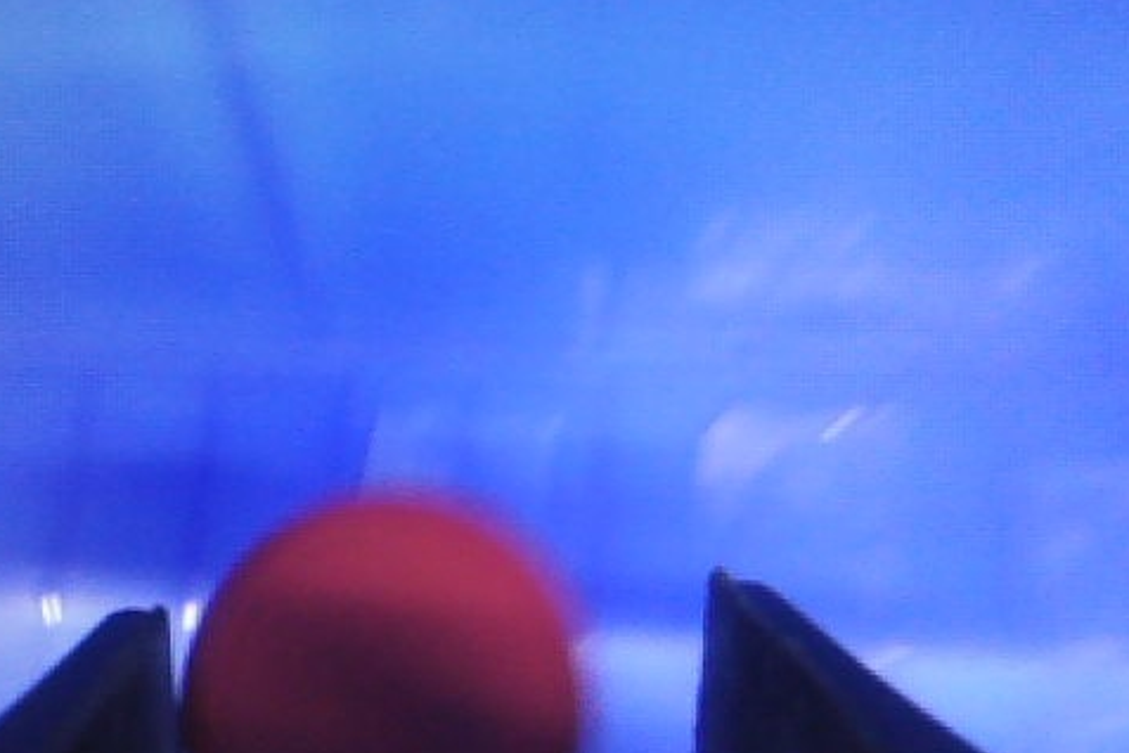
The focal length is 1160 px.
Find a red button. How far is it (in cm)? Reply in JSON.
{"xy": [382, 706], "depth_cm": 10.9}
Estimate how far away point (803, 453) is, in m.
0.193
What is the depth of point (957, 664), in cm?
18.0
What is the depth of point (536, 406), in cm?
19.7
